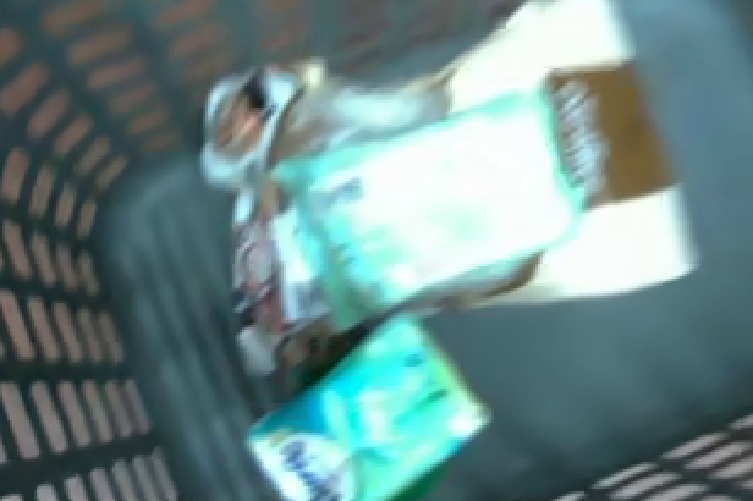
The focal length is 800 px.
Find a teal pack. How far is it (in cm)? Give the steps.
Location: (375, 426)
Opposite edges: (285, 495), (450, 365)
Size in the image = sqrt((450 - 285)^2 + (495 - 365)^2) = 210 px
Real size ≈ 7.5 cm
Depth = focal length * real size / size in the image = 800 * 7.5 / 210 = 28.6 cm
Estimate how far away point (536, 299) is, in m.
0.400
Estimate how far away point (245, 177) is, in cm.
37.2
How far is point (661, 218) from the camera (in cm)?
40.0
